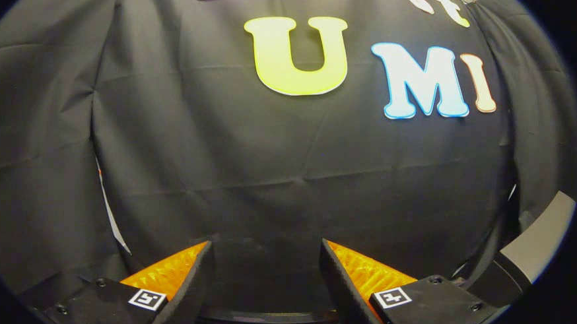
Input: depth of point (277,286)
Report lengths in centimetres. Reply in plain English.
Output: The camera sees point (277,286) at a depth of 67.4cm.
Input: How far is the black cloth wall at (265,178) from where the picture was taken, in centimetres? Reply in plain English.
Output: The camera sees the black cloth wall at (265,178) at a depth of 62.5cm.
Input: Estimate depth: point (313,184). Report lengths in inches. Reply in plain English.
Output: From where the picture was taken, point (313,184) is about 25.6in away.
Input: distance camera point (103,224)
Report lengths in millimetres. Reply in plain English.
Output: The estimated depth of point (103,224) from the camera is 424mm.
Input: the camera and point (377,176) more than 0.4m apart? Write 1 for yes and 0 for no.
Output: 1
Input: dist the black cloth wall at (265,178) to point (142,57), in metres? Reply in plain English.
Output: The black cloth wall at (265,178) and point (142,57) sit about 0.584m from each other.
